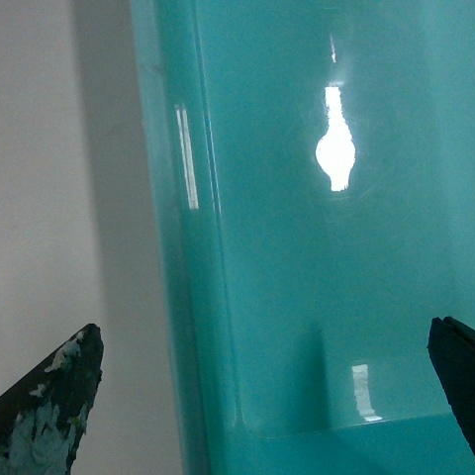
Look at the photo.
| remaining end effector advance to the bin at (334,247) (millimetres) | 61 |
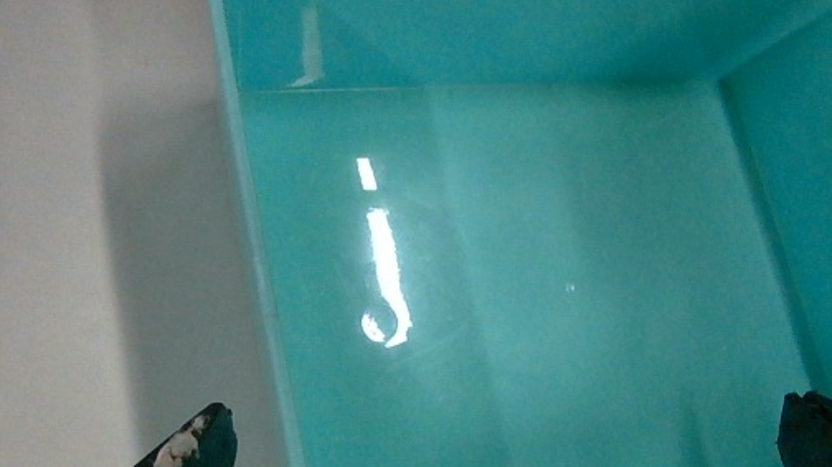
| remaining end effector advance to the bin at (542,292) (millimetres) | 190 |
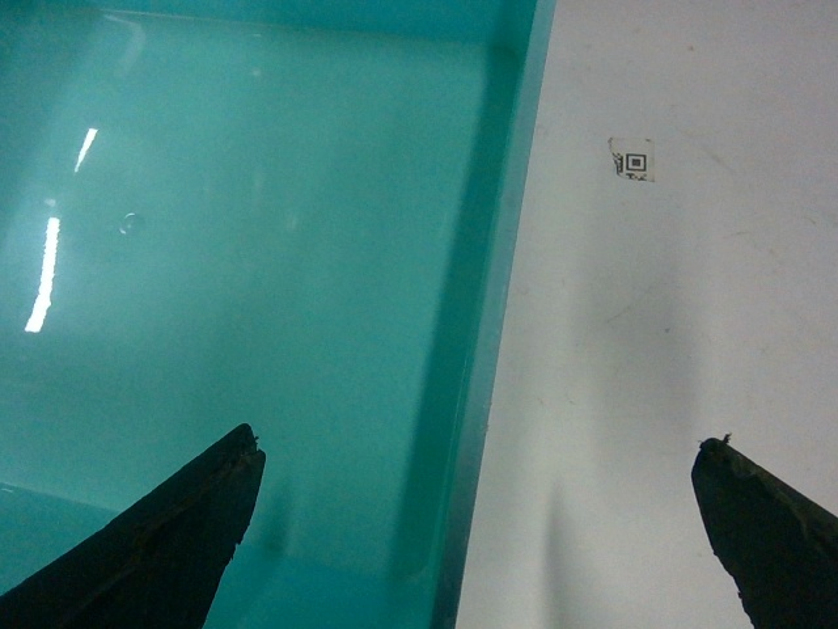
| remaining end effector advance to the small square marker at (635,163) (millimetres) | 140 |
